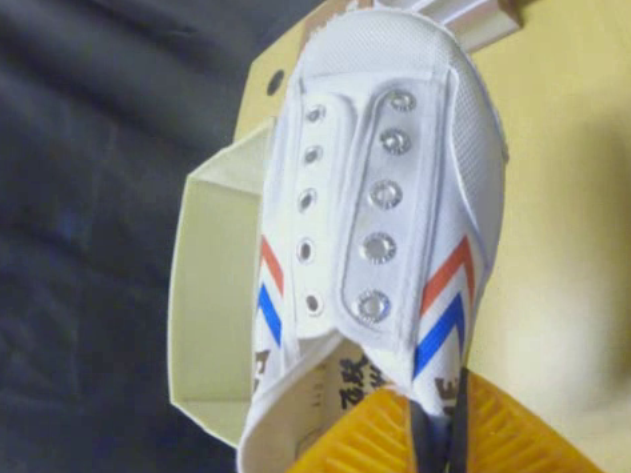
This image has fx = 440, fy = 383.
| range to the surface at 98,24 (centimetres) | 92.2 |
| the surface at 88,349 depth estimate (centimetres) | 88.5 |
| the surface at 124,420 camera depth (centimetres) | 88.4 |
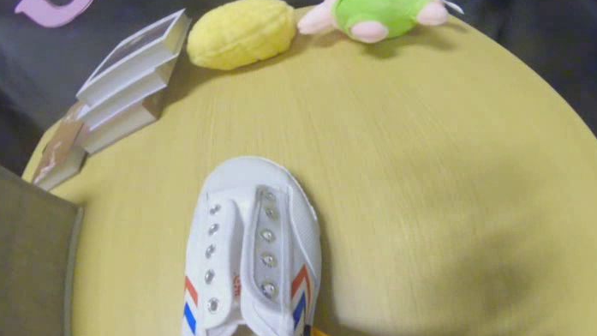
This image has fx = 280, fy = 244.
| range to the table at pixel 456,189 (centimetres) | 18.6 |
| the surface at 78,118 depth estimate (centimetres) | 34.4 |
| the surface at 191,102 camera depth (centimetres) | 37.0 |
